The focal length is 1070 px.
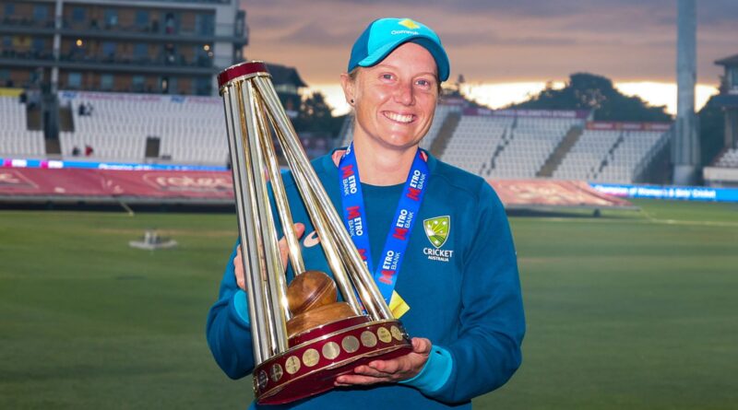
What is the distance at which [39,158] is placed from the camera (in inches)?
2051

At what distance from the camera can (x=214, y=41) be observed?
6662 centimetres

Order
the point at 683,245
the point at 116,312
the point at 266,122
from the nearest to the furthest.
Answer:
the point at 266,122 < the point at 116,312 < the point at 683,245

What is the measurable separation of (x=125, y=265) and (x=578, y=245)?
992cm

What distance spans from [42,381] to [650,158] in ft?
171

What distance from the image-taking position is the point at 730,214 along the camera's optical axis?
114 feet

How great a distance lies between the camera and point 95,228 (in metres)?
22.2

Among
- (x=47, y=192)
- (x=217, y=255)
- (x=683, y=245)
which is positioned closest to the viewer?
(x=217, y=255)

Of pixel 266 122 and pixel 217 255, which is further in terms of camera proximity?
pixel 217 255

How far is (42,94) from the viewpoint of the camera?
198ft

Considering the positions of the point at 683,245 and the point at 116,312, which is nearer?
the point at 116,312

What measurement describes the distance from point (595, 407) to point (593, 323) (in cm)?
391

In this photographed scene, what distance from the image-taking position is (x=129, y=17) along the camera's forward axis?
67.1m

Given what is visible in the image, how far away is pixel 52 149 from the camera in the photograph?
5553 cm

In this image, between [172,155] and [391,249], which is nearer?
[391,249]

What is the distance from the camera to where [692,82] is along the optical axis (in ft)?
178

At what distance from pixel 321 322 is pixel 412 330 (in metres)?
0.76

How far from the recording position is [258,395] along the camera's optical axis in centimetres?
215

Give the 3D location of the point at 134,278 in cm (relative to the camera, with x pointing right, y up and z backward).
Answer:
(-318, -100, -1447)

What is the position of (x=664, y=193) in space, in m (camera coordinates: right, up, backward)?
(12.49, 0.47, -45.06)

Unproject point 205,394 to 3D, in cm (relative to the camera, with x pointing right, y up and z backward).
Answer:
(-124, -143, -805)

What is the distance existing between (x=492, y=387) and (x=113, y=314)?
9.19m

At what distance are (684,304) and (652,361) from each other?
4.01 metres
